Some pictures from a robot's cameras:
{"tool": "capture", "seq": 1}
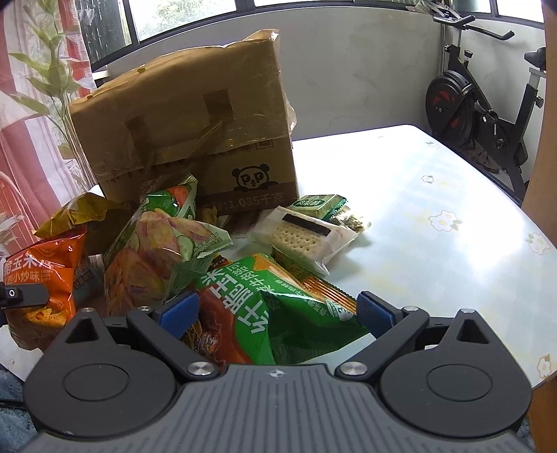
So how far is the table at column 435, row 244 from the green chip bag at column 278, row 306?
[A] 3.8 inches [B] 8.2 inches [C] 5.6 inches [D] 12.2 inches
[B]
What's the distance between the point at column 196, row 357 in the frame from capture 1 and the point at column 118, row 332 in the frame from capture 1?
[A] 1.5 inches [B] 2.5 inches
[A]
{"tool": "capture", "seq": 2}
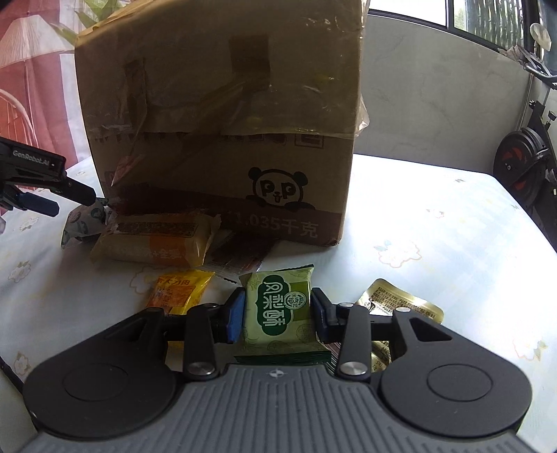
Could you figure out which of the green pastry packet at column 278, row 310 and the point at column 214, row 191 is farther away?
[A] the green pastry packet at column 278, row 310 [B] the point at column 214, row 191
[B]
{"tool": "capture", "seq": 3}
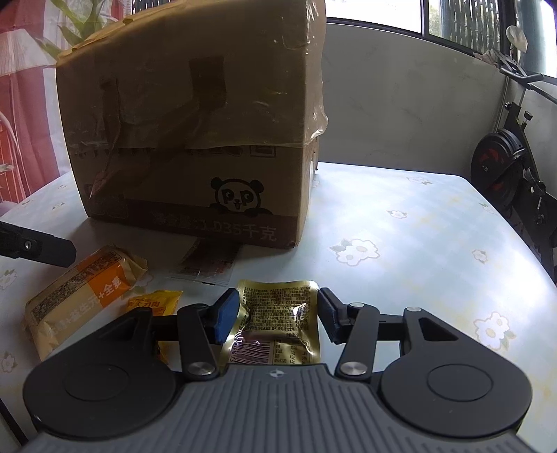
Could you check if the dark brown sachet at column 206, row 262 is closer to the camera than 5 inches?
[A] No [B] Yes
[A]
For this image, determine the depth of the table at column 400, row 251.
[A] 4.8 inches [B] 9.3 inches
[B]
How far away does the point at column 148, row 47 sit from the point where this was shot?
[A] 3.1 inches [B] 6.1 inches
[B]
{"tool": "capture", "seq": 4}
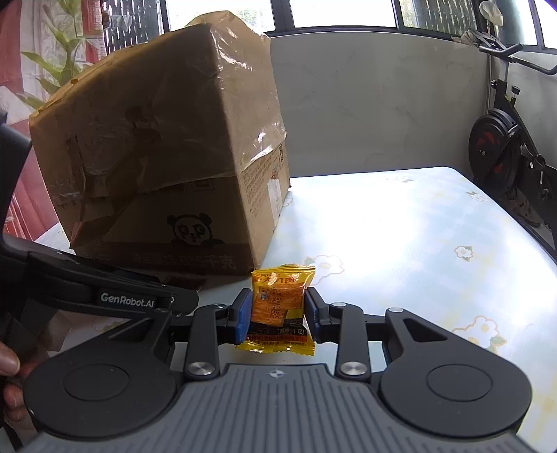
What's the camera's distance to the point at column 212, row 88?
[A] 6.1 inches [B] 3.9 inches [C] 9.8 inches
[A]
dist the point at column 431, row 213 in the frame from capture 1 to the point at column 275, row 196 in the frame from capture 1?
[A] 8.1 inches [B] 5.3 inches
[A]
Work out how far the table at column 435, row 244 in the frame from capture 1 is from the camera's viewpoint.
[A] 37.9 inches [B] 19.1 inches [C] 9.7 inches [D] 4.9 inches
[C]
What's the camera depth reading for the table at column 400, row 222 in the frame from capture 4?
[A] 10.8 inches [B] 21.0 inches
[A]
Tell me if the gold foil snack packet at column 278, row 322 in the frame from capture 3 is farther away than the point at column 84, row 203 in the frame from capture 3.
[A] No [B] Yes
[A]
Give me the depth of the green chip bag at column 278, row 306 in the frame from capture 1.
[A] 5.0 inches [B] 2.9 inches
[A]
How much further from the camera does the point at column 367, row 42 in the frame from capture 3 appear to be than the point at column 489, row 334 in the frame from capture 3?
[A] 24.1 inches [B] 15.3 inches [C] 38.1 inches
[C]
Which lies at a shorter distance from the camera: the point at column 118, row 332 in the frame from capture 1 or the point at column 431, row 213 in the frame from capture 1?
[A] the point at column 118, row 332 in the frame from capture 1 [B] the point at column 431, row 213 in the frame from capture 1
[A]
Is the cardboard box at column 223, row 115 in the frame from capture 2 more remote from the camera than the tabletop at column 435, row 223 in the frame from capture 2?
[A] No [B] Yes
[A]
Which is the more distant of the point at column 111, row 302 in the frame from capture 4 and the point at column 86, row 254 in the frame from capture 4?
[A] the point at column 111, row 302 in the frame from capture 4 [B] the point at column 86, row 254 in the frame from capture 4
[B]
